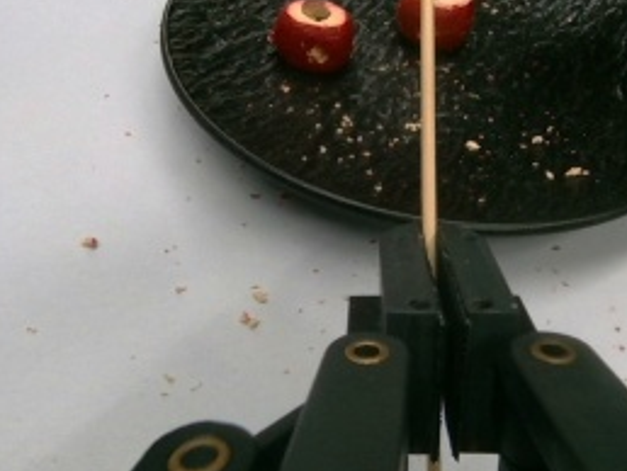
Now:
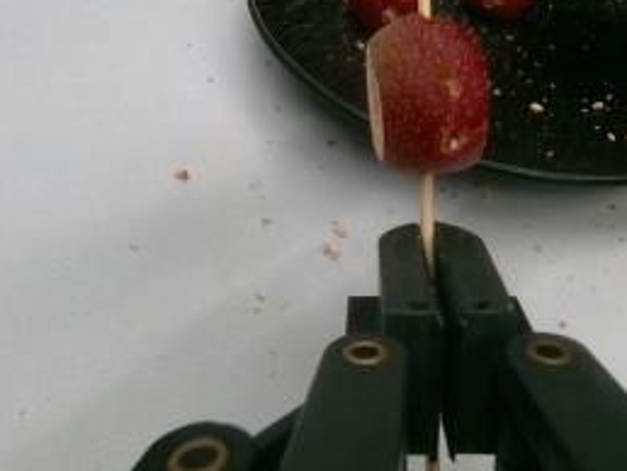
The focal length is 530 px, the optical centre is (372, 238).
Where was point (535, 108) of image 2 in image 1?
[471, 145]
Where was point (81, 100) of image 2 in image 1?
out of view
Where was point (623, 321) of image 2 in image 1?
hidden
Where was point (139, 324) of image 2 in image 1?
[32, 420]
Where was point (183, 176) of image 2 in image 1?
[91, 244]
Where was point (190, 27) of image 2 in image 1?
[109, 77]
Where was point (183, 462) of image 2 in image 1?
on the gripper
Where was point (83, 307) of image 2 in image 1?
out of view
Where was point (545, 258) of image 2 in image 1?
hidden
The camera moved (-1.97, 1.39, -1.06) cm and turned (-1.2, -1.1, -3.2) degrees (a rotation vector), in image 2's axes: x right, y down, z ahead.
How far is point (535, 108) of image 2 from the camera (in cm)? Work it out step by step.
Match in image 1: (471, 145)
Lens distortion: small
Without the rotation = (471, 145) rotated by (1.2, 1.1, 3.2) degrees = (487, 139)
Shift in x = 487 - 535 = -48 px
Pixels from centre = 487 - 372 = 115 px
Depth = (focal length · move right - pixels from centre · move ahead) / shift = (530 · (-1.97) - 115 · (-1.06)) / (-48) = (-1044.1 - (-121.9)) / (-48) = -922.2 / (-48) = 19.2 cm
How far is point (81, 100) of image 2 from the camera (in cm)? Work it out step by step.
Match in image 1: out of view, so can't triangulate
Depth ≈ 18.2 cm
